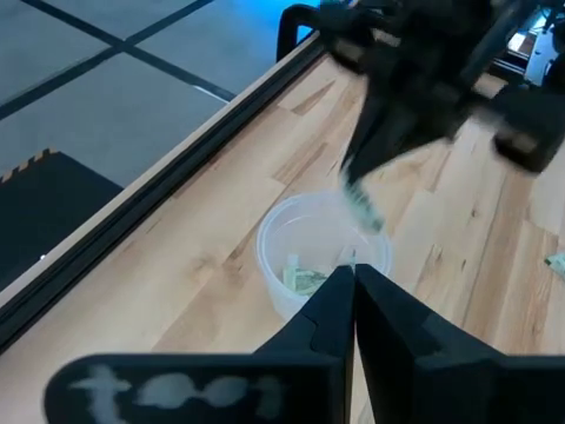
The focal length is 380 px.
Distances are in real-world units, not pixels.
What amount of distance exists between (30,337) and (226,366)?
36.3 cm

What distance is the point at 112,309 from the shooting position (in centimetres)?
34.5

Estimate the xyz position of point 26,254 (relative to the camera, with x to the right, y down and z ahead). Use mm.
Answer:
(-847, 144, 1356)

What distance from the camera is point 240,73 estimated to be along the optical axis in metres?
2.065

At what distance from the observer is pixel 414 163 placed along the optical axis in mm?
480

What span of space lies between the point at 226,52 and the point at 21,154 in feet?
3.709

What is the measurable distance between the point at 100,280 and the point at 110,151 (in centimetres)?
145.3

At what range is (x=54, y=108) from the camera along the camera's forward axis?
1.808m

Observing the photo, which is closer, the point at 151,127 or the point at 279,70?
the point at 279,70

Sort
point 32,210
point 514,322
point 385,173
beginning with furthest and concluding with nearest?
point 32,210, point 385,173, point 514,322

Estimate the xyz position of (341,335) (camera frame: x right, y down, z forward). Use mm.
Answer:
(10, 21, 64)

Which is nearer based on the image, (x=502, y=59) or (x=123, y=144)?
(x=502, y=59)

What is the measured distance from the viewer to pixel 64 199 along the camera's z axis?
59.14 inches

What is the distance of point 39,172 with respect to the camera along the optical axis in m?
1.578

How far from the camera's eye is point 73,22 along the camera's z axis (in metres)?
2.250

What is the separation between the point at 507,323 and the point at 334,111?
0.342 metres

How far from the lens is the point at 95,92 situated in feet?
6.222

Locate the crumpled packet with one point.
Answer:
(358, 210)
